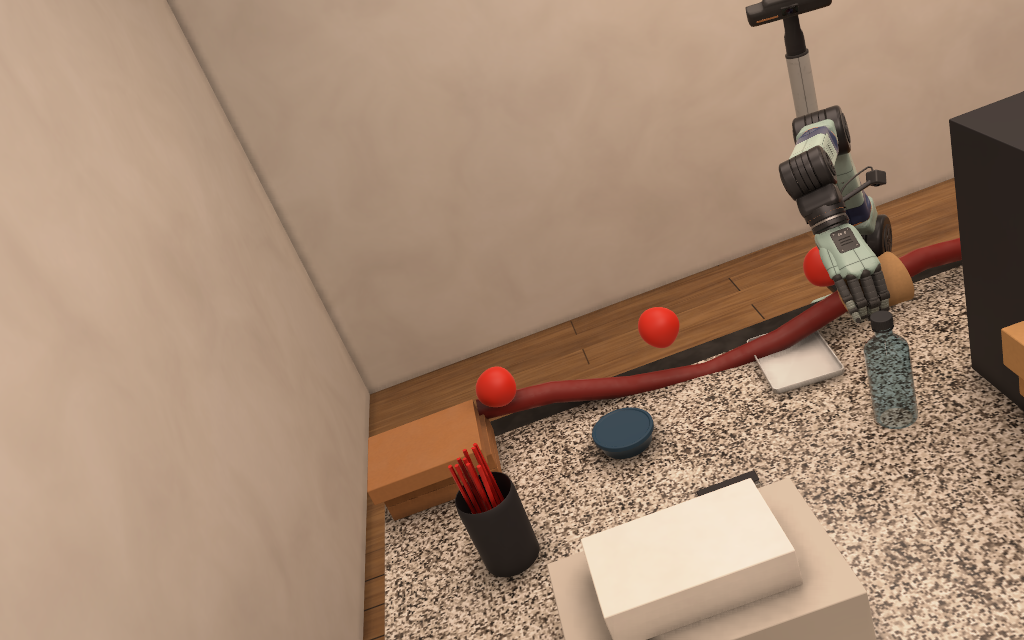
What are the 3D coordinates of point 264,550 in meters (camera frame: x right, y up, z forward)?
(-0.674, -0.628, 2.341)

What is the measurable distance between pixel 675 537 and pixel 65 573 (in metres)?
1.080

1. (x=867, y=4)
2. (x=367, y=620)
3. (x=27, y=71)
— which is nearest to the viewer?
(x=27, y=71)

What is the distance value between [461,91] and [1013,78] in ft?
8.232

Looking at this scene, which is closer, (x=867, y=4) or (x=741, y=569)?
(x=741, y=569)

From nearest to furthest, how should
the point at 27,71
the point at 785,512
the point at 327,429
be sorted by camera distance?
the point at 785,512 → the point at 27,71 → the point at 327,429

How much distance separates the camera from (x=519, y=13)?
348.8 cm

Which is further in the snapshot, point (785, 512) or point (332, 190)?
point (332, 190)

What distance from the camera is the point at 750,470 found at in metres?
1.415

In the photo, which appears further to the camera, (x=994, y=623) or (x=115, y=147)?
(x=115, y=147)

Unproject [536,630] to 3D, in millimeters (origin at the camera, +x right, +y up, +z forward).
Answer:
(37, -464, 1283)

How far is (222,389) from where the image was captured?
96.87 inches

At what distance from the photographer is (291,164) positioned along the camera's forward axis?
3643 millimetres

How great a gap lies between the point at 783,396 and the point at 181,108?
7.770 ft

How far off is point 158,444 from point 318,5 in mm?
2063

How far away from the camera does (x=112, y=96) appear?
2454 mm

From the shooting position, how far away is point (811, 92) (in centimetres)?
202.0

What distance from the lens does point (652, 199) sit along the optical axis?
3.934 meters

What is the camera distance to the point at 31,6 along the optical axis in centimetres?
216.2

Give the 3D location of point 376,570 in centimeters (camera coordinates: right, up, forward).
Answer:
(-49.1, -90.7, 311.2)

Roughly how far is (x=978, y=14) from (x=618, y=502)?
3.369 meters

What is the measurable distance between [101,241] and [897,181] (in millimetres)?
3472

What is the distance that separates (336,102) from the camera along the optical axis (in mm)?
3552
